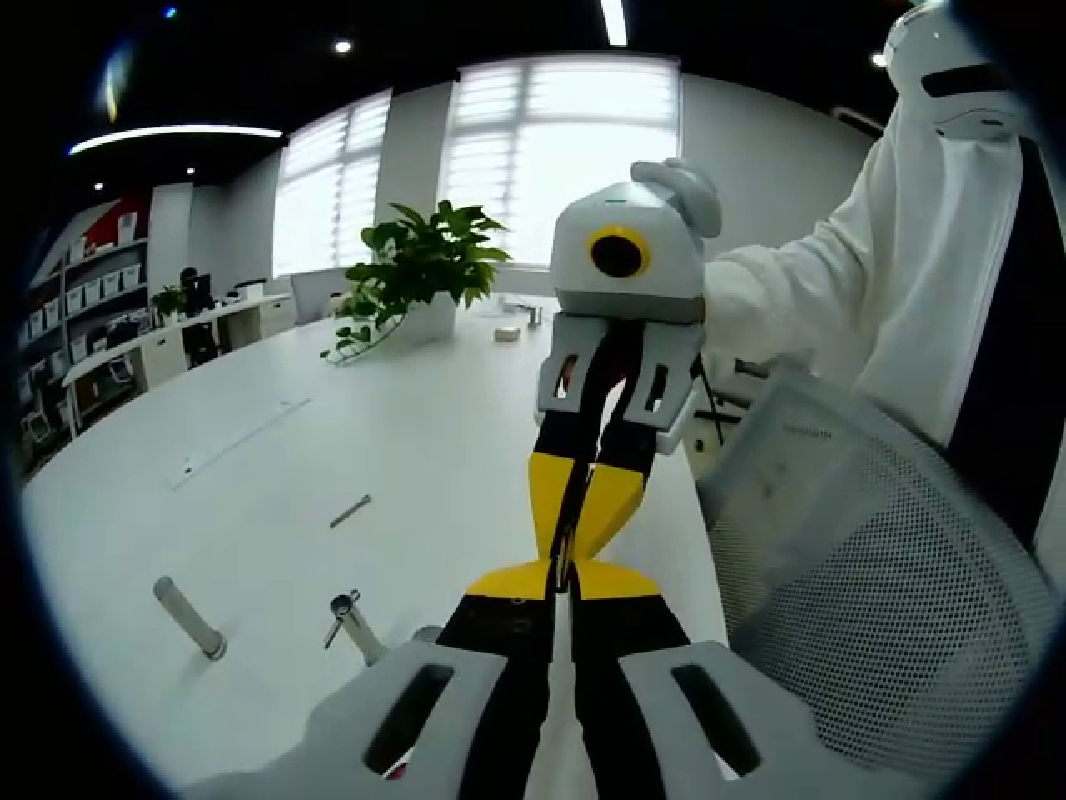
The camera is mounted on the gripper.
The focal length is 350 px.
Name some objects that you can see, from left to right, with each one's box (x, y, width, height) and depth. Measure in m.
- white window blind: [273, 92, 118, 185], 2.342 m
- green potted plant: [320, 200, 190, 160], 0.736 m
- gray metal cylinder: [330, 592, 58, 75], 0.125 m
- white window blind: [441, 55, 239, 212], 1.992 m

